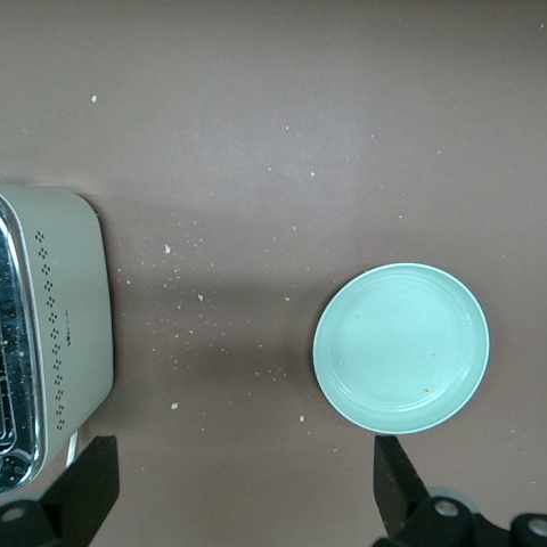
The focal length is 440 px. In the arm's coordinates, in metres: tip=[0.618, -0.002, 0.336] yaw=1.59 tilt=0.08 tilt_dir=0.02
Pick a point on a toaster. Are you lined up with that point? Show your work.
Toaster: at (9, 318)
Where the gripper would land: (265, 282)
Gap right in the picture ≈ -0.181 m
Gap up in the picture ≈ 0.010 m (as if seen from straight overhead; perspective puts the point's pixel below the landing spot)
Picture right, in the arm's axes = (cos(yaw), sin(yaw)) = (cos(1.59), sin(1.59)) = (-0.019, 1.000)
Picture up, in the arm's axes = (-sin(yaw), cos(yaw)) = (-1.000, -0.019)
Move = gap right · picture right + gap up · picture up = -0.181 · (-0.019, 1.000) + 0.010 · (-1.000, -0.019) = (-0.007, -0.181) m
Goal = tip + move = (0.618, -0.002) + (-0.007, -0.181) = (0.611, -0.183) m
Length of the move = √((-0.007)² + (-0.181)²) = 0.181 m
Lined up (within 0.02 m)? 0.181 ≥ 0.02, so no
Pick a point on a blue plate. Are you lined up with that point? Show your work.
Blue plate: at (401, 339)
Where the gripper would land: (265, 282)
Gap right in the picture ≈ 0.156 m
Gap up in the picture ≈ -0.069 m
Picture right, in the arm's axes = (cos(yaw), sin(yaw)) = (cos(1.59), sin(1.59)) = (-0.019, 1.000)
Picture up, in the arm's axes = (-sin(yaw), cos(yaw)) = (-1.000, -0.019)
Move = gap right · picture right + gap up · picture up = 0.156 · (-0.019, 1.000) + (-0.069) · (-1.000, -0.019) = (0.066, 0.157) m
Goal = tip + move = (0.618, -0.002) + (0.066, 0.157) = (0.684, 0.155) m
Length of the move = √(0.066² + 0.157²) = 0.170 m
Lined up (within 0.02 m)? 0.170 ≥ 0.02, so no
